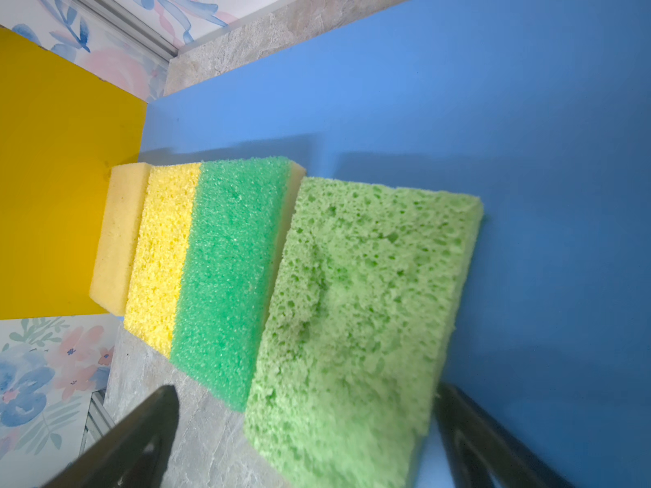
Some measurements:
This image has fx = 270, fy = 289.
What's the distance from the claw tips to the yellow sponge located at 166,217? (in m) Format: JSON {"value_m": 0.155}
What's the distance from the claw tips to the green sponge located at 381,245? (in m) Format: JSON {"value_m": 0.057}
